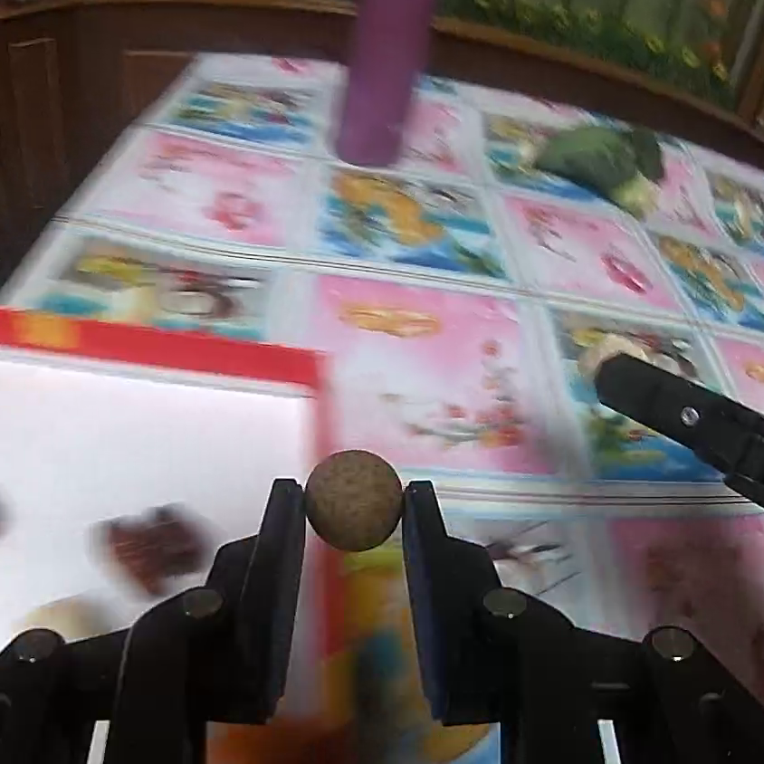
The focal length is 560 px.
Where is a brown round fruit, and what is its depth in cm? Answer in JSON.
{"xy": [356, 492], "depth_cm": 11.6}
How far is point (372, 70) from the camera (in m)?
0.38
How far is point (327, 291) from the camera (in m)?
0.31
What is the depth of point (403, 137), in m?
0.43
